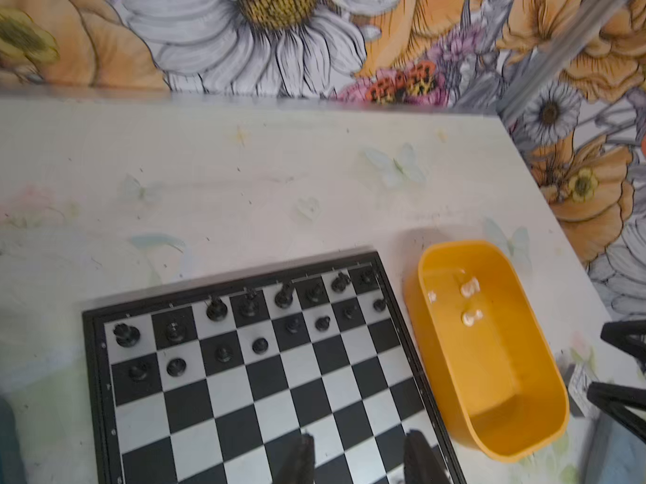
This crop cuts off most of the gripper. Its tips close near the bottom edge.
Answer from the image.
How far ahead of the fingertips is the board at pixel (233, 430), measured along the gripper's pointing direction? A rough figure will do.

About 142 mm.

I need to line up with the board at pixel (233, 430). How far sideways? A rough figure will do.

Left by 116 mm.

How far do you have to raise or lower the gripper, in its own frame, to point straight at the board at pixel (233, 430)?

Down by 169 mm.

